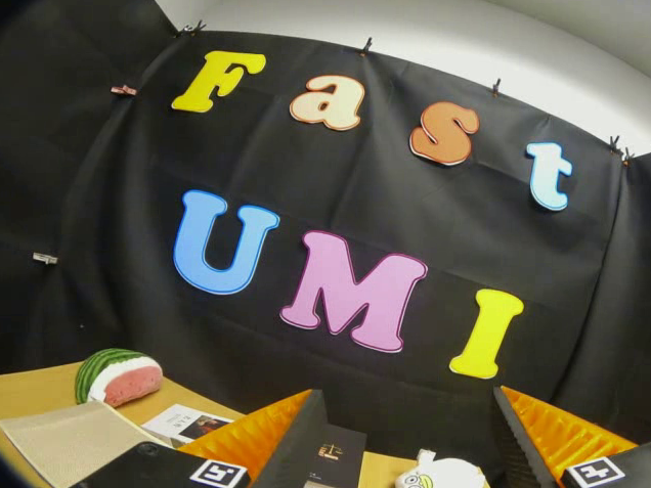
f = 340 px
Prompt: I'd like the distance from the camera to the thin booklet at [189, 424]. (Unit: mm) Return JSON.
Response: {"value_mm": 598}

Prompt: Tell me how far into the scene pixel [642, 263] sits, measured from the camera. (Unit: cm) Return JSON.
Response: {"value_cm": 72.3}

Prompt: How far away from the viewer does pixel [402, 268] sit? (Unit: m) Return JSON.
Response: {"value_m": 0.895}

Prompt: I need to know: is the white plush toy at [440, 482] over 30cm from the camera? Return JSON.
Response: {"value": true}

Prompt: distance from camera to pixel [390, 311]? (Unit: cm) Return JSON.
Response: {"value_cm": 88.2}

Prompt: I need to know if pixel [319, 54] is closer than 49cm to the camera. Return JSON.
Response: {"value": false}

